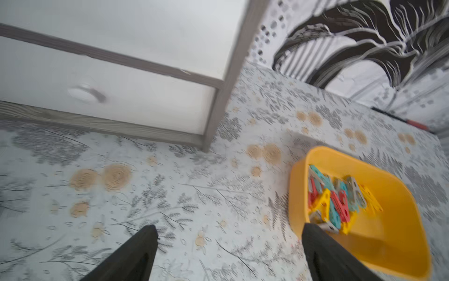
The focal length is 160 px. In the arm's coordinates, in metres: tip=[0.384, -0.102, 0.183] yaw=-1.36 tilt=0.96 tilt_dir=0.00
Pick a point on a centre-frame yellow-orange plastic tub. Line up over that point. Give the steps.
Centre-frame yellow-orange plastic tub: pixel (385, 240)
Spot straight below the gripper: (195, 226)
Error right in the image: about 0.387 m
Error up in the image: about -0.028 m
Image right, in the arm's axes = (cos(yaw), sin(yaw)) = (cos(-1.36), sin(-1.36)) = (0.209, -0.978)
Image up, in the arm's axes = (-sin(yaw), cos(yaw)) = (0.978, 0.209)
Move = error right * image right + error up * image up = 0.387 * (0.209, -0.978) + (-0.028) * (0.978, 0.209) = (0.053, -0.384) m
New position = tip + move = (0.384, -0.102) + (0.053, -0.384) = (0.437, -0.486) m
Distance to move = sqrt(0.053^2 + (-0.384)^2) = 0.388 m
Already lined up (within 0.02 m)? 0.388 >= 0.02, so no
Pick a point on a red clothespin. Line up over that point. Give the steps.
Red clothespin: pixel (343, 214)
Spot straight below the gripper: (195, 226)
Error right in the image: about 0.274 m
Error up in the image: about 0.017 m
Image right, in the arm's axes = (cos(yaw), sin(yaw)) = (cos(-1.36), sin(-1.36)) = (0.209, -0.978)
Image up, in the arm's axes = (-sin(yaw), cos(yaw)) = (0.978, 0.209)
Move = error right * image right + error up * image up = 0.274 * (0.209, -0.978) + 0.017 * (0.978, 0.209) = (0.074, -0.264) m
New position = tip + move = (0.384, -0.102) + (0.074, -0.264) = (0.458, -0.366) m
Distance to move = sqrt(0.074^2 + (-0.264)^2) = 0.274 m
Already lined up (within 0.02 m)? 0.274 >= 0.02, so no
